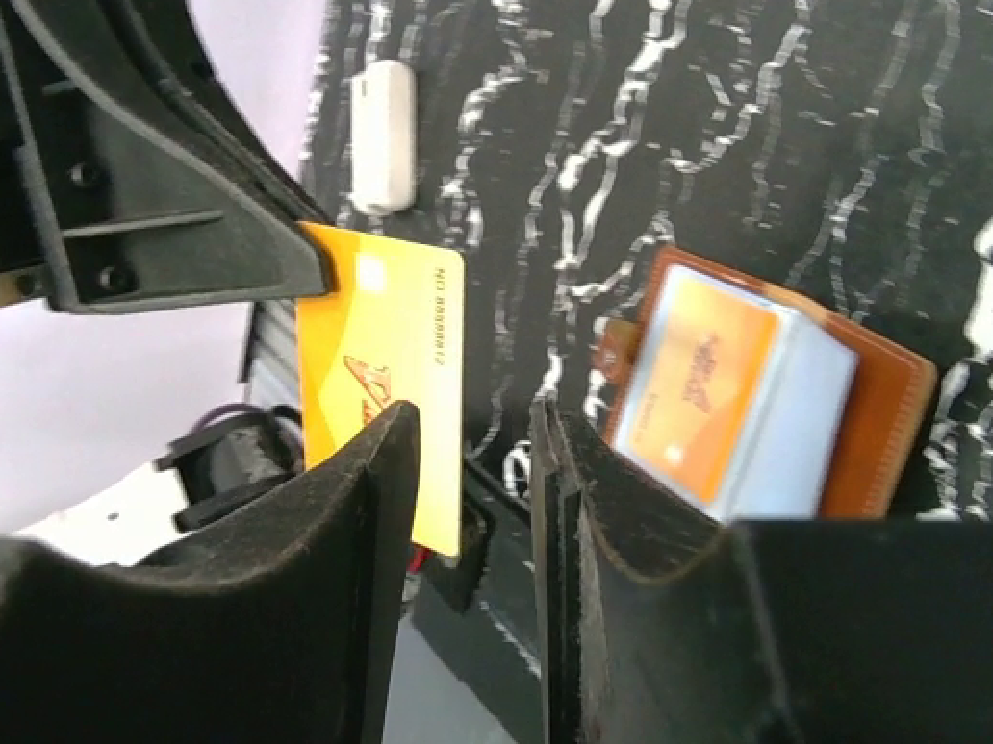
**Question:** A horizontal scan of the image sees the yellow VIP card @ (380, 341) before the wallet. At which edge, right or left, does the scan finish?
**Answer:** right

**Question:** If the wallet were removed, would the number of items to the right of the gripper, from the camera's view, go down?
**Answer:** yes

